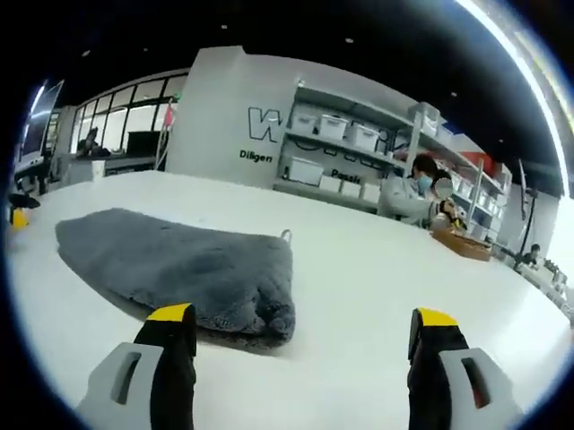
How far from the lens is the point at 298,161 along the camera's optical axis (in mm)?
2085

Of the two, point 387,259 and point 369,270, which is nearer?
point 369,270

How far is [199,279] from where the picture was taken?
0.15 meters

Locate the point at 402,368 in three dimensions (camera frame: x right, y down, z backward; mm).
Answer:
(102, 139, -121)

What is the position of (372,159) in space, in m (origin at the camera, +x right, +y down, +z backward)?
(1.078, -0.913, -2.440)

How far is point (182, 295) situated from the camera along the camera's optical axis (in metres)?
0.14

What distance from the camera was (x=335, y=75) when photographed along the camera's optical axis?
6.906ft

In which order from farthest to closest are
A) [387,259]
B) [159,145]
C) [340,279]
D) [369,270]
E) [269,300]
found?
[159,145]
[387,259]
[369,270]
[340,279]
[269,300]

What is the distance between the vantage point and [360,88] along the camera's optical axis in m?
2.16

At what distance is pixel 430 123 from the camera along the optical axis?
1777mm

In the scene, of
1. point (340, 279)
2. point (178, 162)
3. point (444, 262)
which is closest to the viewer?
point (340, 279)

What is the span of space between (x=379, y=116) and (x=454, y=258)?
2076 mm

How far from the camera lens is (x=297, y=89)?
5.507 ft

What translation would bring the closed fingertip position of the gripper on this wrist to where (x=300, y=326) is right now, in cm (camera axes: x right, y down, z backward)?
(-0.8, 4.6, -4.1)

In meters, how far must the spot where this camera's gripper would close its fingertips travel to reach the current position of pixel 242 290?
0.06

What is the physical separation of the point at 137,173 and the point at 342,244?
1056mm

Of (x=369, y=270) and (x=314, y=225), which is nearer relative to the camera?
(x=369, y=270)

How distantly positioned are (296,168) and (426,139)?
73.05 inches

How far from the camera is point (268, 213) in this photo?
0.54 metres

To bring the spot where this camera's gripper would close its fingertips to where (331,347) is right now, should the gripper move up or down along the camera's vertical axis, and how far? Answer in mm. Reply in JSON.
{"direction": "down", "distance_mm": 60}

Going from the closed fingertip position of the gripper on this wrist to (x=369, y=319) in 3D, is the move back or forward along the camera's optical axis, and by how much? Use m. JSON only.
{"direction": "forward", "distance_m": 0.067}

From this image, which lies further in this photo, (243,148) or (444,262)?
(243,148)

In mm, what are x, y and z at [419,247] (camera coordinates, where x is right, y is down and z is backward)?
(428, 83, -562)

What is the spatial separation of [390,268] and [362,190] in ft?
6.83

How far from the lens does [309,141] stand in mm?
2386

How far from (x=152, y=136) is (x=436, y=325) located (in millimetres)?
3870

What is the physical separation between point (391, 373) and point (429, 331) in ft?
0.34
